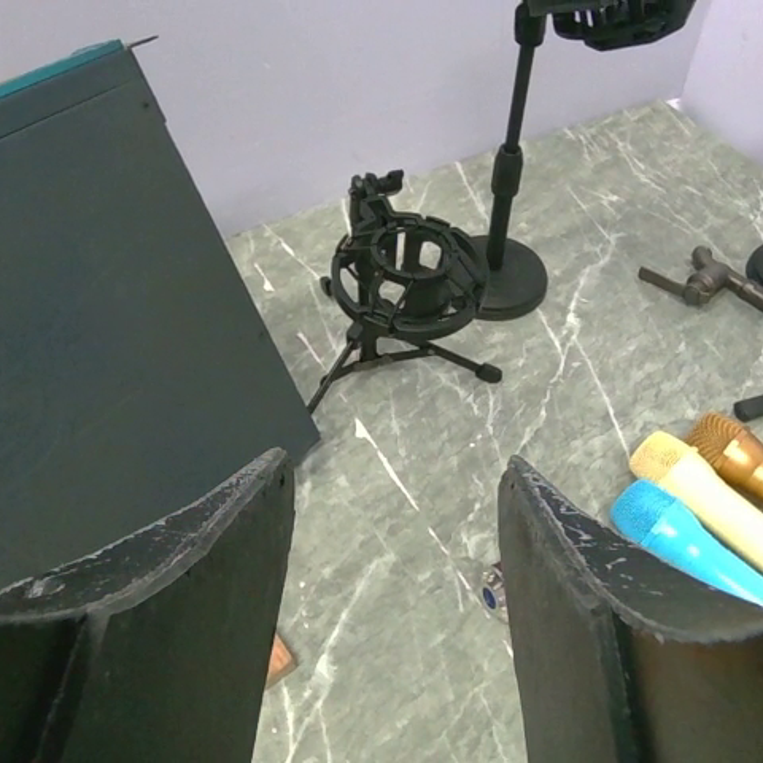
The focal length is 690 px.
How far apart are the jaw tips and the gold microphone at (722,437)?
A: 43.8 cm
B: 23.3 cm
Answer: A
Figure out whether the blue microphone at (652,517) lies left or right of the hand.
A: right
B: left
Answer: A
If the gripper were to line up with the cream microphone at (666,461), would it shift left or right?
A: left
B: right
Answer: B
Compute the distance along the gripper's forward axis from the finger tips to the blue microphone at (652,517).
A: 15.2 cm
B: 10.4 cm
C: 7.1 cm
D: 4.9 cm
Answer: A
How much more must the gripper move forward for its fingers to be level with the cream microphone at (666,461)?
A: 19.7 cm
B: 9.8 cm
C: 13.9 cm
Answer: A
